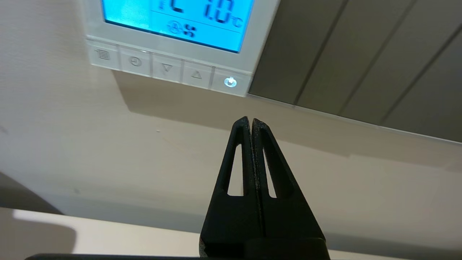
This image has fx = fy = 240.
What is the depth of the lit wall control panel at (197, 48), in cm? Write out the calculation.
True size ≈ 8.7 cm
Edge pixels: (87, 48), (262, 48)
Size in pixels = 262 - 87 = 175 px
Distance from the camera = focal length * true size / size in pixels = 240 * 8.7 / 175 = 11.9 cm
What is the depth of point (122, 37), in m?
0.112
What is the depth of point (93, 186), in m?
0.242
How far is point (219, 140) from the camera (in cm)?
18.5
